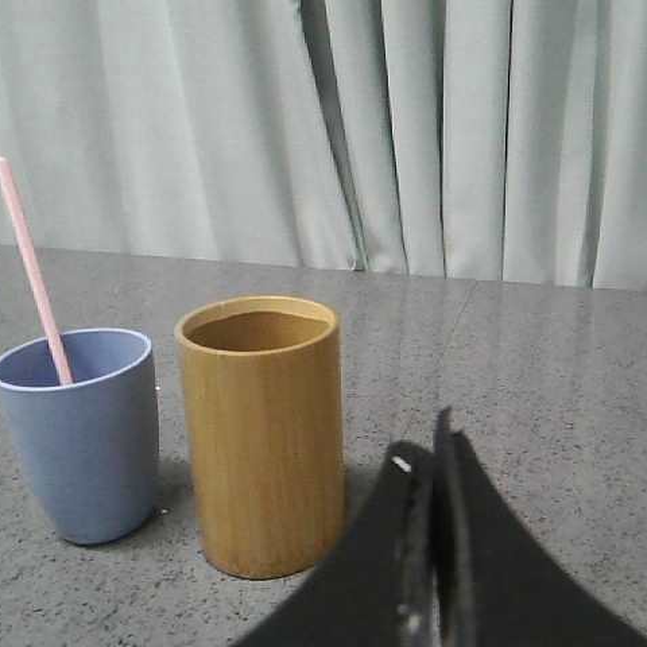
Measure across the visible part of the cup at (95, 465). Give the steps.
Actual size ≈ 12.2 cm
Edge pixels: (64, 333), (113, 538)
Apparent size = sqrt((113 - 64)^2 + (538 - 333)^2) = 211 px
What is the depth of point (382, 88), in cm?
77.1
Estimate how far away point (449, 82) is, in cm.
75.5
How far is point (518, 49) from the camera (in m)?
0.710
